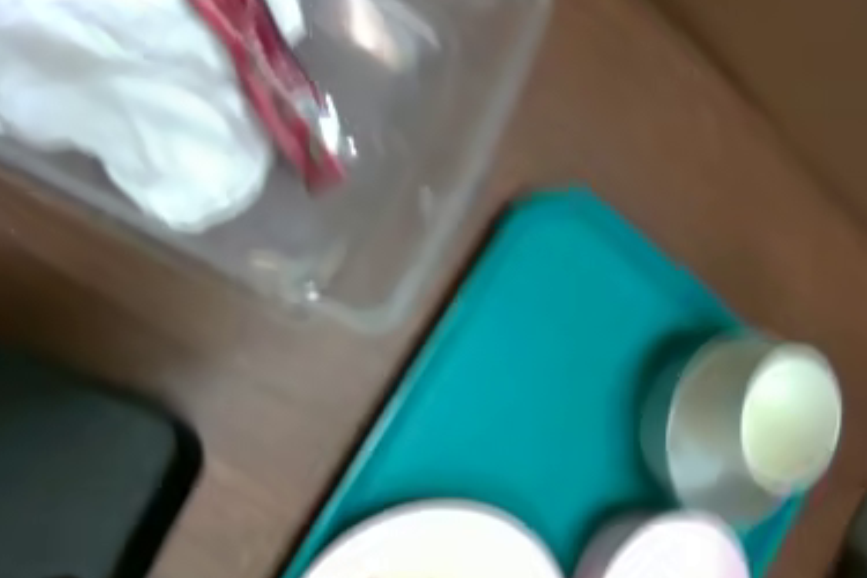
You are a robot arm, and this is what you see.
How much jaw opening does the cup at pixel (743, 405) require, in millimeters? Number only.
117
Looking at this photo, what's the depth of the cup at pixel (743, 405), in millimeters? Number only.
413
